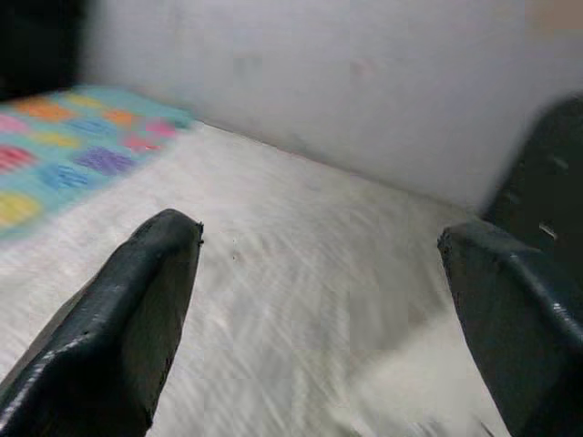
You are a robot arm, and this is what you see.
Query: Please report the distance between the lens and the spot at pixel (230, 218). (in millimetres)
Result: The spot at pixel (230, 218) sits about 936 millimetres away.
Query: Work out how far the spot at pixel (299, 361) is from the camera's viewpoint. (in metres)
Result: The camera is 0.620 metres from the spot at pixel (299, 361).
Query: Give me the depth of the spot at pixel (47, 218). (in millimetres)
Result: 752 millimetres.
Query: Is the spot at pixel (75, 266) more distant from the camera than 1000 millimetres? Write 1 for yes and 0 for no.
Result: 0
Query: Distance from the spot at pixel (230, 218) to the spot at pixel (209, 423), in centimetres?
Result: Estimated: 52.2 centimetres.
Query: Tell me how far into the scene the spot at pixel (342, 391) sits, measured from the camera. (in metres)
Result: 0.595 metres from the camera.
